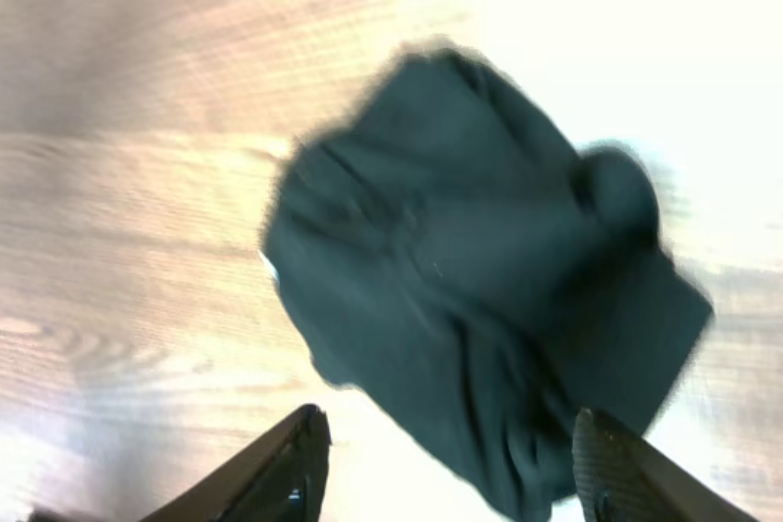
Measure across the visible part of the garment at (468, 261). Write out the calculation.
True size ≈ 23.8 cm
Edge pixels: (313, 142), (658, 407)
Apparent size = sqrt((658 - 313)^2 + (407 - 142)^2) = 435 px
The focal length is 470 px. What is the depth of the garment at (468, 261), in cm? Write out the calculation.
Distance = focal length * true size / apparent size = 470 * 23.8 / 435 = 25.7 cm
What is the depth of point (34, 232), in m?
0.387
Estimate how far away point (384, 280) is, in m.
0.265
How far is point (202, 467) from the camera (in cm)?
37.7
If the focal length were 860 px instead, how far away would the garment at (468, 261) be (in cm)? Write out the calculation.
Distance = focal length * true size / apparent size = 860 * 23.8 / 435 = 47.1 cm
